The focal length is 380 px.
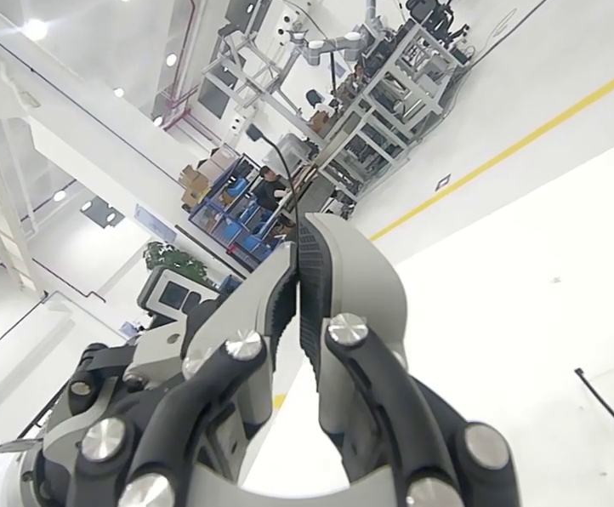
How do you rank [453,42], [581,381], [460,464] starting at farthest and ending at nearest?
[453,42] > [581,381] > [460,464]

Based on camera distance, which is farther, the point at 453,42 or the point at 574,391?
the point at 453,42

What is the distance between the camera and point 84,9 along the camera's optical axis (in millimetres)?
4716

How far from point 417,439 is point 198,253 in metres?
4.620

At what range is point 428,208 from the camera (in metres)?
2.798

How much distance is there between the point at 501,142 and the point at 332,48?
2.329 metres

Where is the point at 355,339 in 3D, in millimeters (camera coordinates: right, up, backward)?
(11, -21, -94)

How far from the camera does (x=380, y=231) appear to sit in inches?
132.12

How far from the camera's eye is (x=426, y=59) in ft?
13.455

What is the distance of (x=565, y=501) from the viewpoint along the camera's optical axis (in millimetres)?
256

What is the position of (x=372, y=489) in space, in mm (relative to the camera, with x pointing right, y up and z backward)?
(11, -42, -69)

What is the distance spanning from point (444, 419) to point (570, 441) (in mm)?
261

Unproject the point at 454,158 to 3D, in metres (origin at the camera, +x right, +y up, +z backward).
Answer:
(1.167, 0.763, -3.019)

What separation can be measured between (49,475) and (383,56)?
4450 mm

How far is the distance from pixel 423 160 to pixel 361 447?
3779 millimetres

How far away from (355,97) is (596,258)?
420.7 cm

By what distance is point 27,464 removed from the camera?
23.3 cm

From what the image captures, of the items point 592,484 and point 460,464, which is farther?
point 592,484

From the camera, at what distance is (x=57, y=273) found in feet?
20.935

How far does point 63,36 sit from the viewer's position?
463.9 centimetres

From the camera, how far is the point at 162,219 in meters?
4.134

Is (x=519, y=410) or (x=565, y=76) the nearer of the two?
(x=519, y=410)

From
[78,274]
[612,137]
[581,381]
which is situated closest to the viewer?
[581,381]
